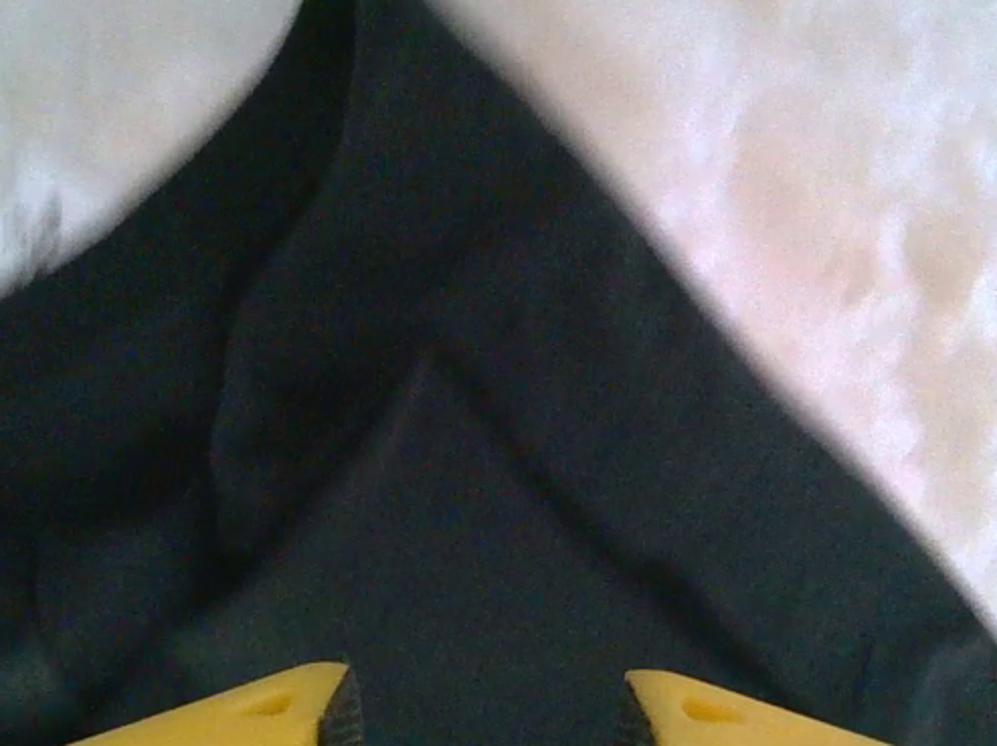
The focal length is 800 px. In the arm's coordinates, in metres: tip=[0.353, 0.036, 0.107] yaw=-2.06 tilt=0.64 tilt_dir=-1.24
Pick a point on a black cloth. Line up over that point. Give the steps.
Black cloth: at (377, 401)
Going straight down, the gripper lands at: (299, 567)
Offset right in the picture ≈ 0.018 m
Offset up in the picture ≈ 0.037 m
Picture right, in the arm's axes = (cos(yaw), sin(yaw)) = (cos(-2.06), sin(-2.06)) = (-0.470, -0.883)
Picture up, in the arm's axes = (-sin(yaw), cos(yaw)) = (0.883, -0.470)
Move = offset right × picture right + offset up × picture up = 0.018 × (-0.470, -0.883) + 0.037 × (0.883, -0.470) = (0.024, -0.033) m
New position = tip + move = (0.353, 0.036) + (0.024, -0.033) = (0.377, 0.003) m
Distance to move = √(0.024² + (-0.033)²) = 0.041 m
Already lined up (within 0.02 m)? 0.041 ≥ 0.02, so no
